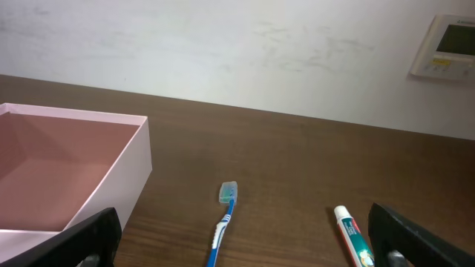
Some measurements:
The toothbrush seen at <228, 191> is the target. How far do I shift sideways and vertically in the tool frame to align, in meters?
left 0.011 meters, down 0.142 meters

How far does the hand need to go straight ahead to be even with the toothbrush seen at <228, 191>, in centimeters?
19.8 centimeters

